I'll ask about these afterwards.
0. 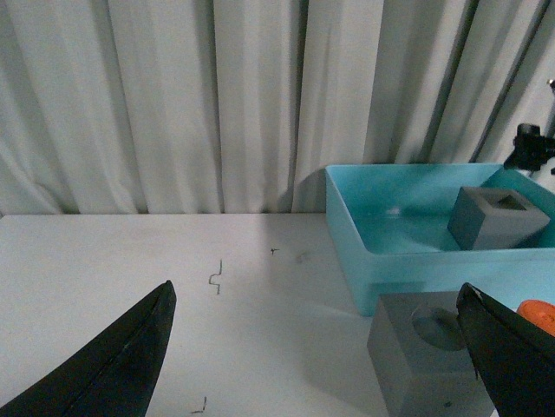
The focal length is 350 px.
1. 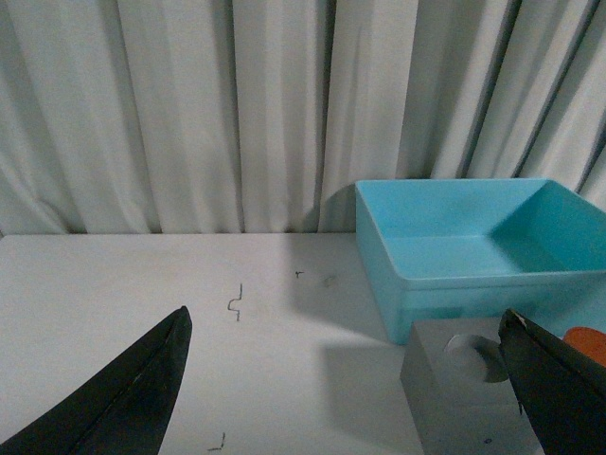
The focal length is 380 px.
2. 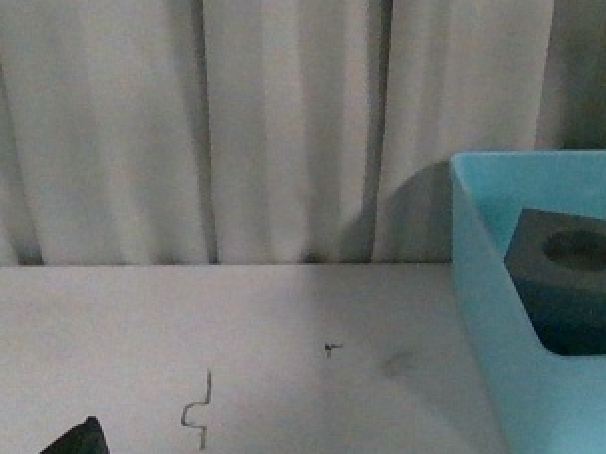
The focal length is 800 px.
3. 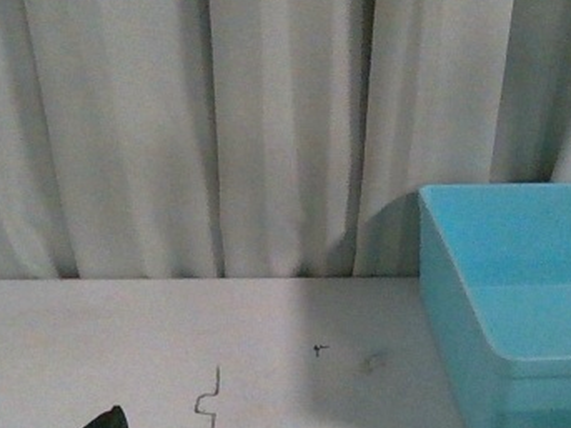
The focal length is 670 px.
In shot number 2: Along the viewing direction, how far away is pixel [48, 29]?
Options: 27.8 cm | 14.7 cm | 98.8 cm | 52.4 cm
52.4 cm
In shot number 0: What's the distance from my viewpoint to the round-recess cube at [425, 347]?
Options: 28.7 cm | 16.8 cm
28.7 cm
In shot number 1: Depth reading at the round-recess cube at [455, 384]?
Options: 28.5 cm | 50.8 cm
28.5 cm
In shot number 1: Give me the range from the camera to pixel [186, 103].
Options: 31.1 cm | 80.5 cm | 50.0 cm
50.0 cm
